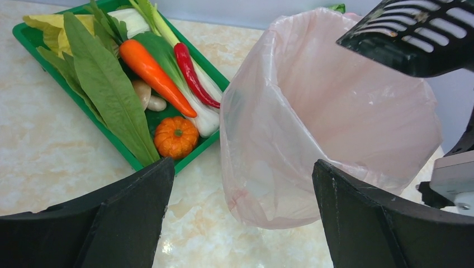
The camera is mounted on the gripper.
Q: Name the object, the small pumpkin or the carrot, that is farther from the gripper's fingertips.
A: carrot
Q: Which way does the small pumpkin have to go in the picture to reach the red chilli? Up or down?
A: up
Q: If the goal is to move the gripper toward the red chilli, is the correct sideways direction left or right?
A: left
